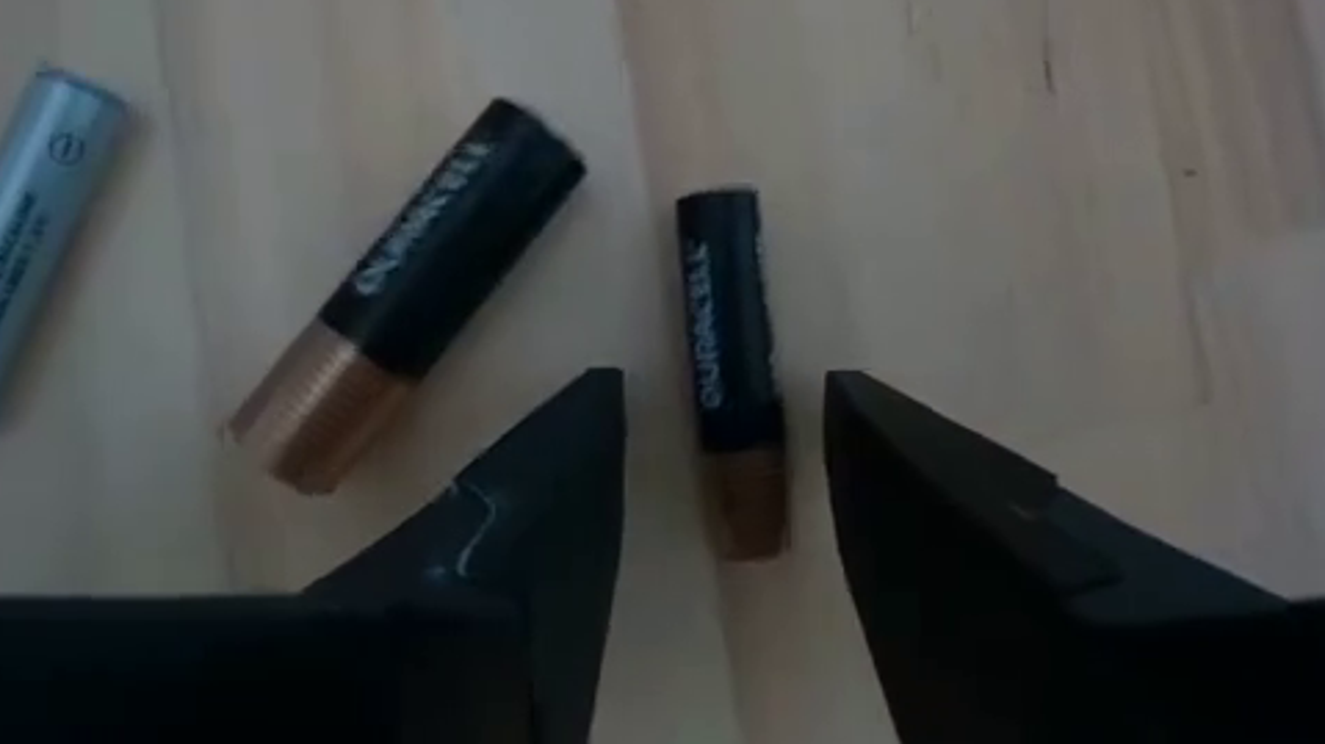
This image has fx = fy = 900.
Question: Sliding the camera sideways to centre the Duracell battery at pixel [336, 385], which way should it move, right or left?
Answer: left

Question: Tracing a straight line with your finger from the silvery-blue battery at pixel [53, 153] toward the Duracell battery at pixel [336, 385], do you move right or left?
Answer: right

